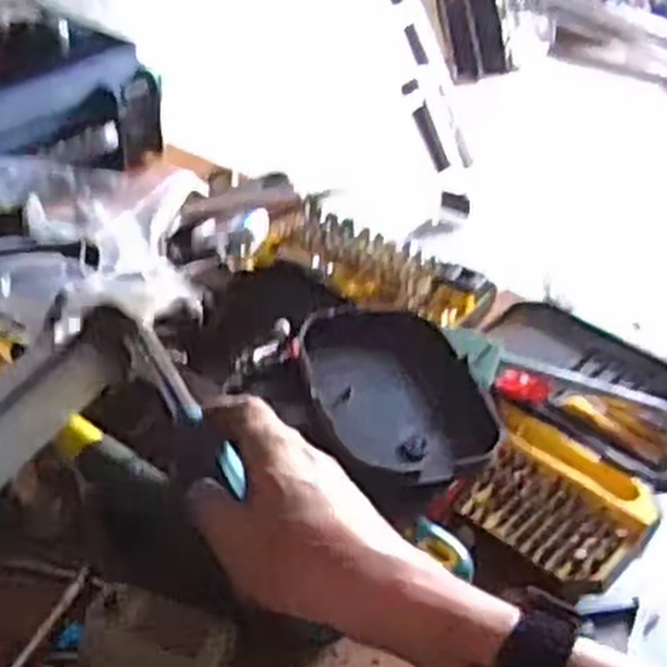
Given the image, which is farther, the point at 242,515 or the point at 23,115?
the point at 23,115

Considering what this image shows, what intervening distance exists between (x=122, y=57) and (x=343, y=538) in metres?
0.66

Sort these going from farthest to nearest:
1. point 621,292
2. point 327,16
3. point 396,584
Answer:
point 327,16, point 621,292, point 396,584

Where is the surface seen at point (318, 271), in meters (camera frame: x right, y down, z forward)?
(-0.012, -0.050, 0.755)

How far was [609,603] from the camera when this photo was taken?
147.9cm

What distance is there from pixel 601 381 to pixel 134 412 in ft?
1.10

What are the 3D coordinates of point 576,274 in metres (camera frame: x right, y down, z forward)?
(0.599, -0.145, 2.321)

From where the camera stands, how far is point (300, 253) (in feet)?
2.50

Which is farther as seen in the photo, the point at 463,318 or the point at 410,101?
the point at 410,101

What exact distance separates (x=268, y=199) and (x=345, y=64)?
1.76 meters

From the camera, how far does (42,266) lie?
63.0 cm

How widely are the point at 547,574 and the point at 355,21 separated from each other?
220.5 centimetres

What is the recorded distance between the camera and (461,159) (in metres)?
2.57

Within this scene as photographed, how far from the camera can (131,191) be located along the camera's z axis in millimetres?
811

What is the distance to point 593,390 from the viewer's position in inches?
26.68

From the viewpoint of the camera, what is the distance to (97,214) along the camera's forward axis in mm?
787

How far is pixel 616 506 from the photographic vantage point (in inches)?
22.92

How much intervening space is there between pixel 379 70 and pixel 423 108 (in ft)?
0.50

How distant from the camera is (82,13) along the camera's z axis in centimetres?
177.2

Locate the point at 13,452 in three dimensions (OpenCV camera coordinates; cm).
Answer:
(-18.3, 6.8, 52.5)

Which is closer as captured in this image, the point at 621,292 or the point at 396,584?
the point at 396,584

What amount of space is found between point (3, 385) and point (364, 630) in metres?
0.27

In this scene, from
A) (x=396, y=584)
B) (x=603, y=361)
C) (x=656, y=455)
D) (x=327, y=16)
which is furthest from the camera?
(x=327, y=16)
